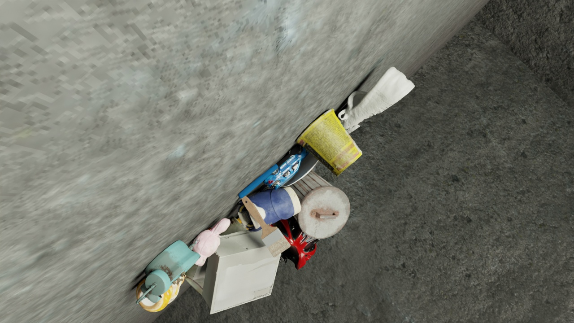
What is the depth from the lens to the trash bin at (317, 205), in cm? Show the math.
Edge pixels: (313, 171), (314, 238)
Real span across the line of sight ≈ 16.6 cm
Apparent span = √((314 - 313)² + (238 - 171)²) = 67 px
Focal length ≈ 410 px
Distance from the camera = focal length × real span / apparent span = 410 × 16.6 / 67 = 101.6 cm
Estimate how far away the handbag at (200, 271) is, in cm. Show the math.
Edge pixels: (238, 220), (191, 286)
Real span across the line of sight ≈ 21.2 cm
Apparent span = √((238 - 191)² + (286 - 220)²) = 81 px
Distance from the camera = focal length × real span / apparent span = 410 × 21.2 / 81 = 107.3 cm
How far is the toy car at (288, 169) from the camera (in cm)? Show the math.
Edge pixels: (304, 148), (267, 187)
Real span across the line of sight ≈ 11.7 cm
Apparent span = √((304 - 267)² + (187 - 148)²) = 54 px
Distance from the camera = focal length × real span / apparent span = 410 × 11.7 / 54 = 88.8 cm
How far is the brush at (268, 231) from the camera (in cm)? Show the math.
Edge pixels: (242, 197), (283, 251)
Real span across the line of sight ≈ 13.8 cm
Apparent span = √((283 - 242)² + (251 - 197)²) = 68 px
Distance from the camera = focal length × real span / apparent span = 410 × 13.8 / 68 = 83.2 cm
